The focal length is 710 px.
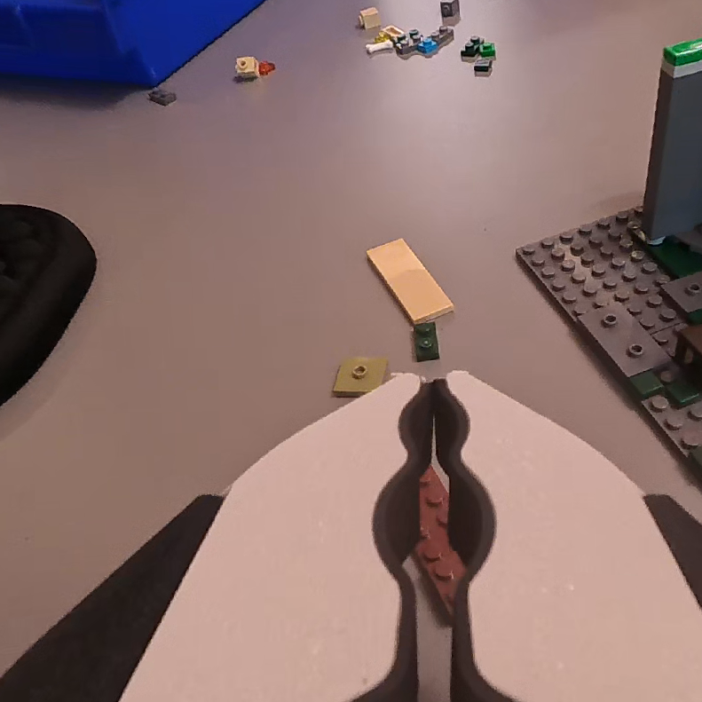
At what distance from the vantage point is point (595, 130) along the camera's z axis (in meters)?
0.330

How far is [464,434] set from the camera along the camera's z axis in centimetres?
10.7

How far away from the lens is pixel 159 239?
33.4 centimetres

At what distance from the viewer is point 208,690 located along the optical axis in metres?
0.069

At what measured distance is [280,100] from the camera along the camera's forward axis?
411 mm
